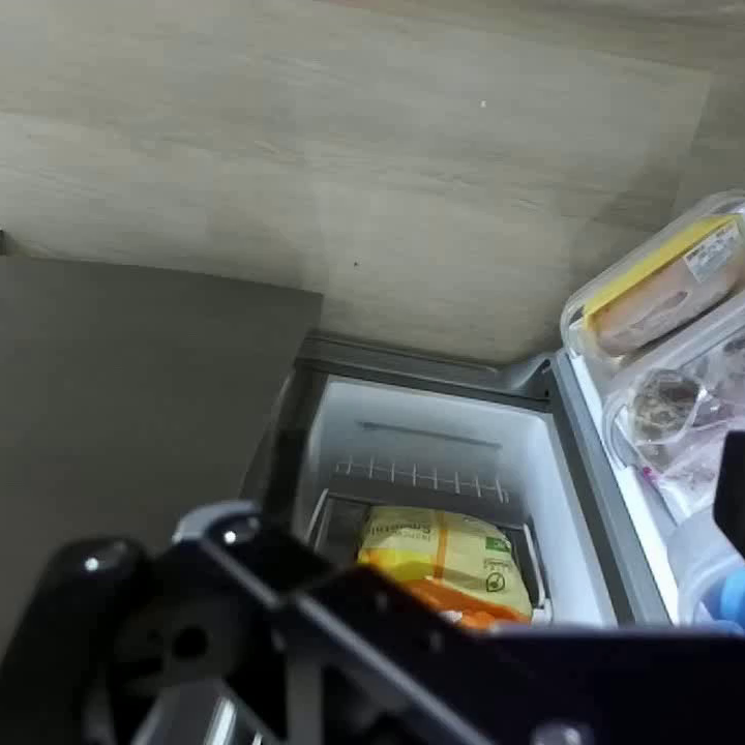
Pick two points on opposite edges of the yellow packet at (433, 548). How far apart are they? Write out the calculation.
Actual span ~ 22.4 cm
Endpoints: (370, 512), (532, 605)
Span in the image = sqrt((532 - 370)**2 + (605 - 512)**2) = 187 px
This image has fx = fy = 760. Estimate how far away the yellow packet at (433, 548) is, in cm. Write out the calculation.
Depth = focal length * actual span / span in the image = 760 * 22.4 / 187 = 91.0 cm
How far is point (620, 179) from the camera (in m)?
0.990
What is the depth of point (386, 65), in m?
0.946
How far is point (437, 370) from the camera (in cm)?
110.7
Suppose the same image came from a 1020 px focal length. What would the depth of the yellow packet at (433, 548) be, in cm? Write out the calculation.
Depth = focal length * actual span / span in the image = 1020 * 22.4 / 187 = 122.2 cm
